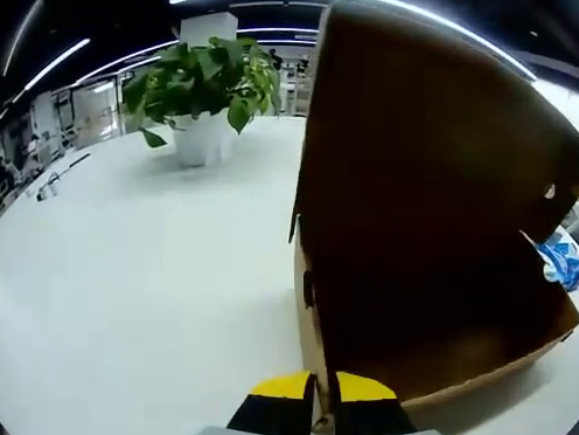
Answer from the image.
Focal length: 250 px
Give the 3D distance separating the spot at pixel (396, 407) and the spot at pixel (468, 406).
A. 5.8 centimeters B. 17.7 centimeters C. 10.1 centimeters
B
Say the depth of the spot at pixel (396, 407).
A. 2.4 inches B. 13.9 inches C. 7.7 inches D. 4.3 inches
A
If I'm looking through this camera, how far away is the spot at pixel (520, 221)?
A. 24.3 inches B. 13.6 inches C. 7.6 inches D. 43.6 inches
C
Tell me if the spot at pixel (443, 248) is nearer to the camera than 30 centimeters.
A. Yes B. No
A
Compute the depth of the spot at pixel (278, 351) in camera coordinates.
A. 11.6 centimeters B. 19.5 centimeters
B
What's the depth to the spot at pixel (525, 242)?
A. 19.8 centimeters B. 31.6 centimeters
A
